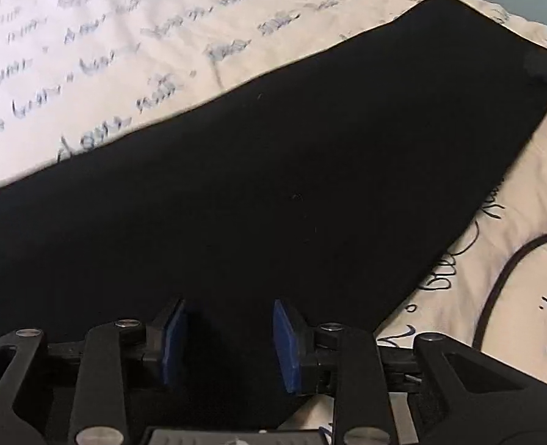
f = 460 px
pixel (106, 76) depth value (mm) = 283
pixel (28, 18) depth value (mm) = 359
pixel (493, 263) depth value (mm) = 184
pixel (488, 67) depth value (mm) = 268
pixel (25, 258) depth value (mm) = 174
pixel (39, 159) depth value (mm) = 229
